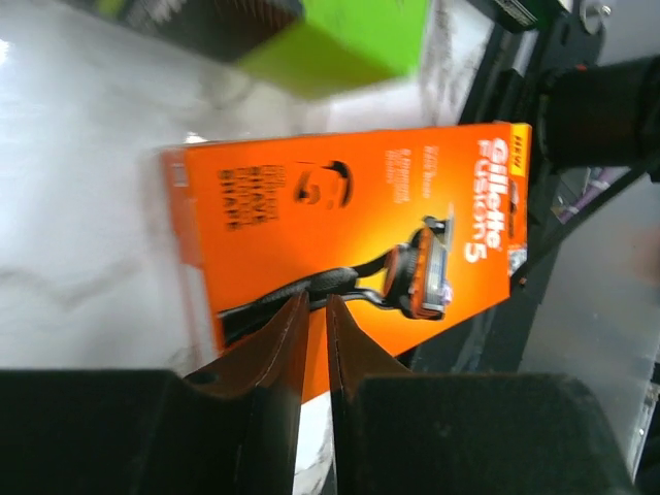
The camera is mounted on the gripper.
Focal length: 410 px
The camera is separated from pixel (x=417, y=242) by 18.5 centimetres.
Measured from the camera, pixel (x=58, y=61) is 11.4 centimetres away.
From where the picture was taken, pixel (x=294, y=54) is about 12.4 centimetres away.
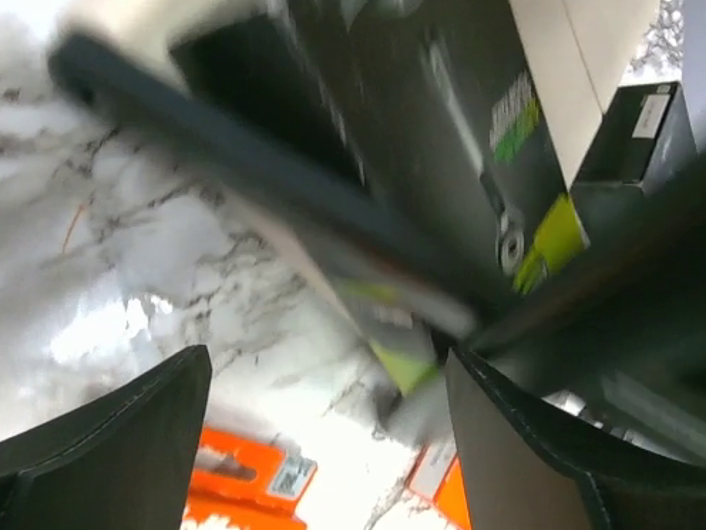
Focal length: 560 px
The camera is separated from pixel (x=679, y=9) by 53.9 centimetres.
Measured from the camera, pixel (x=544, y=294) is 13.3 centimetres away.
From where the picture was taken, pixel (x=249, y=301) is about 23.3 centimetres away.
